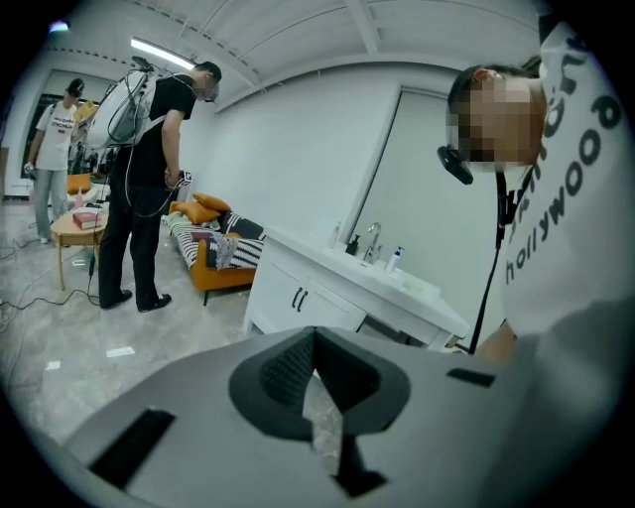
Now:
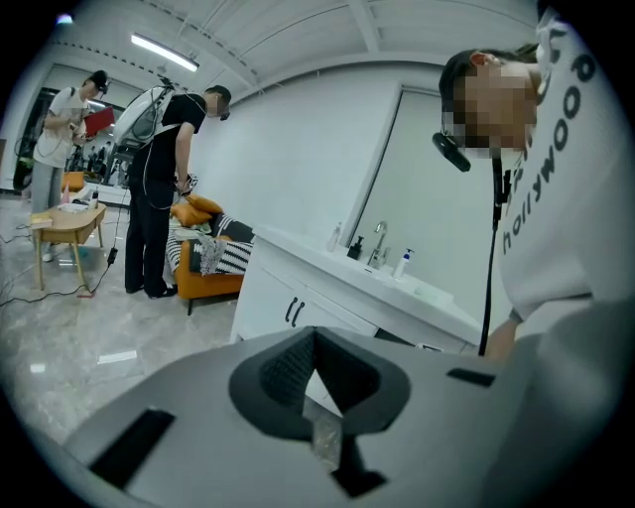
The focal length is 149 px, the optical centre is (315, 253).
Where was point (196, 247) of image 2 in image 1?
[212, 245]
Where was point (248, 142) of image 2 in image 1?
[252, 141]
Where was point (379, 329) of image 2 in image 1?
[368, 315]
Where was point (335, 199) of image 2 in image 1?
[336, 200]
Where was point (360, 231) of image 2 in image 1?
[358, 229]
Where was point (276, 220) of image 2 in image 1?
[282, 218]
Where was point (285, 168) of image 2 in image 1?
[289, 168]
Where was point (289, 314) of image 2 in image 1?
[295, 301]
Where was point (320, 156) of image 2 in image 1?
[322, 158]
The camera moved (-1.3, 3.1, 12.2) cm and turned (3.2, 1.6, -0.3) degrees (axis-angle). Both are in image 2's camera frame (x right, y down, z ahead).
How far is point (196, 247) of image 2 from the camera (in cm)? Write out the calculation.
In image 1: (212, 245)
Lens distortion: too large to triangulate
Depth ≈ 76.6 cm
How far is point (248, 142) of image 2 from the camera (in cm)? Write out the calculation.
In image 1: (252, 141)
Lens distortion: too large to triangulate
Depth ≈ 160.5 cm
